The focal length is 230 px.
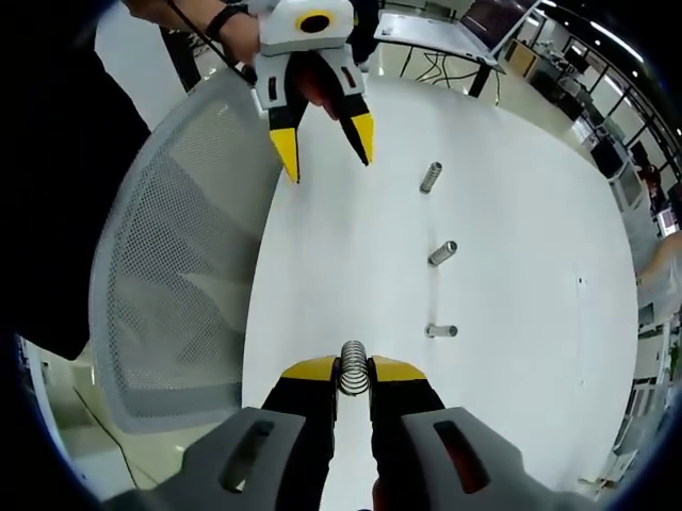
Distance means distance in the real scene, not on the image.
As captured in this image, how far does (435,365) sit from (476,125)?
48.1 cm

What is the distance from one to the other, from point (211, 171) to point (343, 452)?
38.9 cm

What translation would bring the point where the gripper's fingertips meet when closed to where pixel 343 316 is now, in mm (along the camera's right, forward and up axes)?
(-11, 125, -2)

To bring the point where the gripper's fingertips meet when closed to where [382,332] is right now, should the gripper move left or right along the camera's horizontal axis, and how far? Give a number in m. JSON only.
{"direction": "right", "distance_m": 0.033}

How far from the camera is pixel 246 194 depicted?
0.290 meters

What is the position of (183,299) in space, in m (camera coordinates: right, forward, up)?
(-0.190, 0.204, -0.045)

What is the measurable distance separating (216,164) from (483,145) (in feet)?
1.536

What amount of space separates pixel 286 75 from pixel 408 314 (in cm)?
28.1

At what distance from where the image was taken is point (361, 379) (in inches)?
4.13

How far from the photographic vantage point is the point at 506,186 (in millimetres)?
322

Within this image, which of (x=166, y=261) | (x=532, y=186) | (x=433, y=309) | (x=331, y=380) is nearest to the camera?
(x=331, y=380)

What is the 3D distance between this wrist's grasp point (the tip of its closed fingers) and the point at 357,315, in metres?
0.126

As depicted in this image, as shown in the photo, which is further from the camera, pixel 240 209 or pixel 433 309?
pixel 240 209

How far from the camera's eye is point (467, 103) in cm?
40.1

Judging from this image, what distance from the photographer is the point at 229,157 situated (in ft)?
0.823

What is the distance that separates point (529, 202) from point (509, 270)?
16.6cm

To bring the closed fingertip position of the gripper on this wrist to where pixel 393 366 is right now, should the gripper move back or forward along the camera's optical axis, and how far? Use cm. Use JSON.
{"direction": "back", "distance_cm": 3.1}

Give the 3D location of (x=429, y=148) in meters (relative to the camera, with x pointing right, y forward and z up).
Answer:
(0.137, 0.334, 0.192)

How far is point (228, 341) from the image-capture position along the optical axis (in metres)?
0.247

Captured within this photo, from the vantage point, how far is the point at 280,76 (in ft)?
0.450

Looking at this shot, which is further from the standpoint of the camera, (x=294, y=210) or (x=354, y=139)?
(x=294, y=210)

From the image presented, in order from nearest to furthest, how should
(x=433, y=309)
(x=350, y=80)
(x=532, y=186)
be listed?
1. (x=350, y=80)
2. (x=433, y=309)
3. (x=532, y=186)

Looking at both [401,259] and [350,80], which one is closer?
[350,80]

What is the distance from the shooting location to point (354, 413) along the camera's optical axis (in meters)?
0.217

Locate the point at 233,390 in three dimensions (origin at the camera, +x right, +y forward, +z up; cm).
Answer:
(-14.9, 22.7, -16.7)

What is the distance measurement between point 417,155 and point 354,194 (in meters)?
0.133

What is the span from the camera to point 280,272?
263 mm
